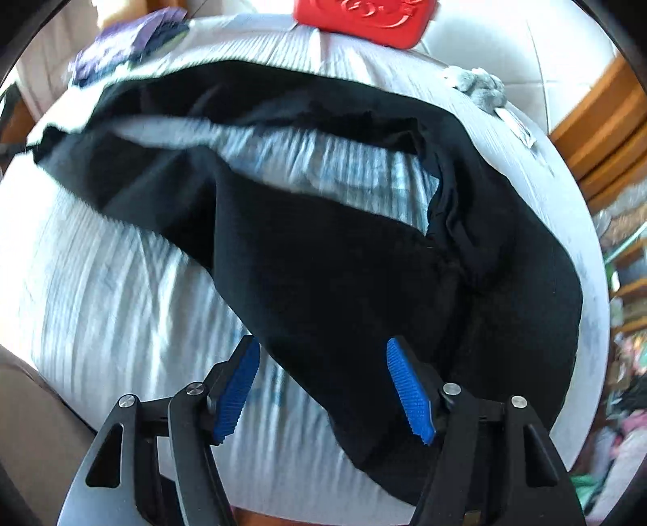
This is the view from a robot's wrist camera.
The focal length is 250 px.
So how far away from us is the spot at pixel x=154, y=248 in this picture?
168 mm
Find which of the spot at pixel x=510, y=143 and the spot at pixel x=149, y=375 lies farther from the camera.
The spot at pixel x=510, y=143
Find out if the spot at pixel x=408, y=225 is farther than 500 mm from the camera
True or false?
False
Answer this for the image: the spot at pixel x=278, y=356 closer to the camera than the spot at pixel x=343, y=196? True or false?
True
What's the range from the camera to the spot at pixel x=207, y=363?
149 mm
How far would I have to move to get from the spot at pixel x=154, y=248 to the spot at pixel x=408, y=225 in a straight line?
213 mm
